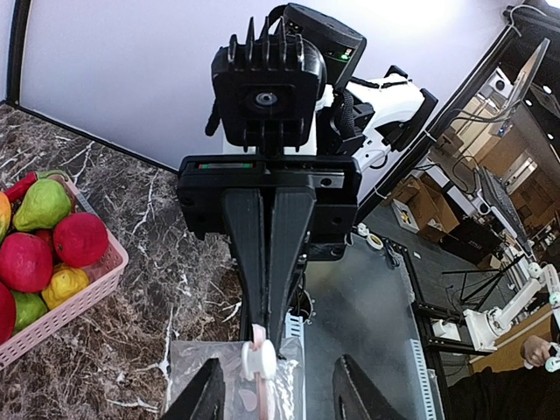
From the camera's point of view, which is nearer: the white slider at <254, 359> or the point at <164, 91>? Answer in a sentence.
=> The nearer to the camera, of the white slider at <254, 359> and the point at <164, 91>, is the white slider at <254, 359>.
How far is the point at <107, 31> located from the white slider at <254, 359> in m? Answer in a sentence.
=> The point at <107, 31> and the white slider at <254, 359> sit about 0.683 metres from each other.
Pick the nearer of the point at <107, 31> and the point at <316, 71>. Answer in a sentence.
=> The point at <107, 31> and the point at <316, 71> differ in depth, and the closer of them is the point at <316, 71>.
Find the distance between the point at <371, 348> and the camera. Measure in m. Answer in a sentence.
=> The range from the camera to the point at <371, 348> is 0.582 metres.
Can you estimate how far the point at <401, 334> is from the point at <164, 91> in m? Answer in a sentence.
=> The distance of the point at <164, 91> from the point at <401, 334> is about 0.797 metres.
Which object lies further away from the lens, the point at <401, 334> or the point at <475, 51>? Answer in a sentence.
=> Of the point at <401, 334> and the point at <475, 51>, the one farther from the camera is the point at <401, 334>.
